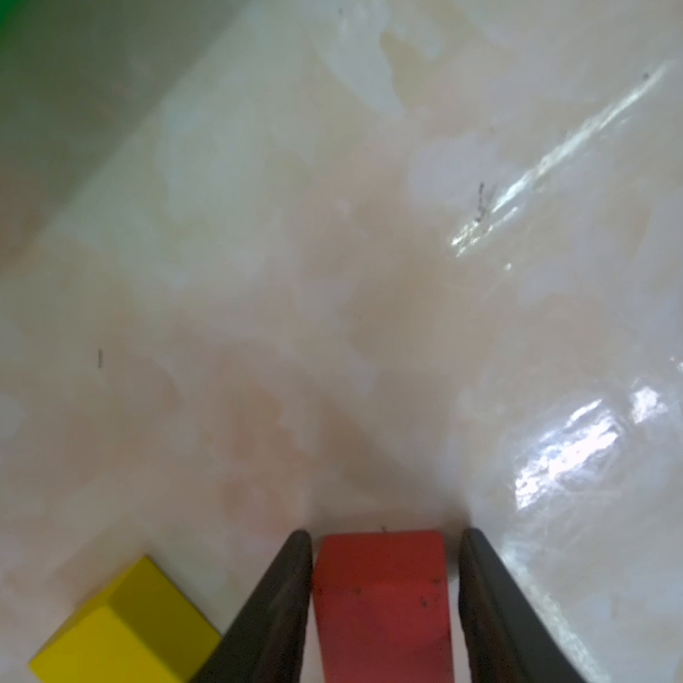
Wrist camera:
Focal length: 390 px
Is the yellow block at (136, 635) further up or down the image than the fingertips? down
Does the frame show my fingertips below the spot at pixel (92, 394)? yes
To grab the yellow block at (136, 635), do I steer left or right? left
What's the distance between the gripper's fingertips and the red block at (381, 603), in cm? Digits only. 1.3
